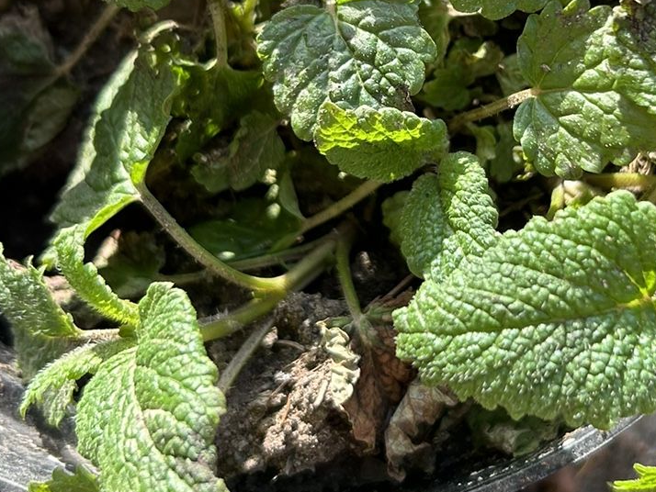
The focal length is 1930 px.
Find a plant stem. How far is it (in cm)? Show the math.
Location: (201, 250)
Edge pixels: (134, 188), (277, 299)
Apparent size = sqrt((277 - 134)^2 + (299 - 188)^2) = 181 px
True size ≈ 3.1 cm
Depth = focal length * true size / apparent size = 1930 * 3.1 / 181 = 33.1 cm
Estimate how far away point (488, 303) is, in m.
0.29
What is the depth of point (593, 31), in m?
0.32
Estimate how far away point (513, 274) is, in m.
0.29
